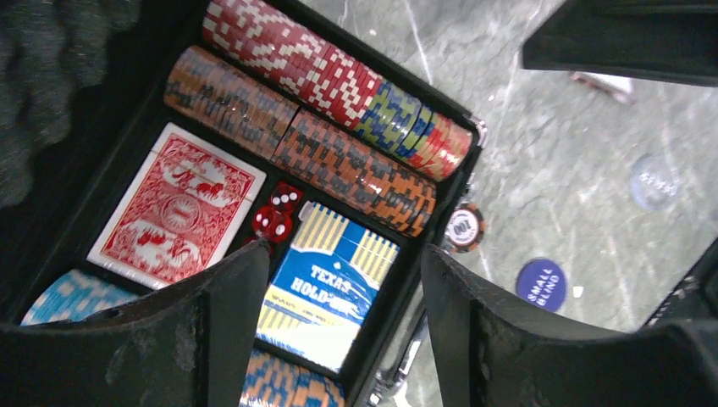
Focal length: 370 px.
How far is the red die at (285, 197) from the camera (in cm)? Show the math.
True size ≈ 1.7 cm
Opposite edges: (279, 210), (291, 185)
Size in the image = √((291 − 279)² + (210 − 185)²) = 28 px
Distance from the camera = focal length × true size / size in the image = 370 × 1.7 / 28 = 22.5 cm
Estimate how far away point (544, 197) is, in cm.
30.7
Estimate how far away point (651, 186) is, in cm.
33.5
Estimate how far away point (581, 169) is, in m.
0.32
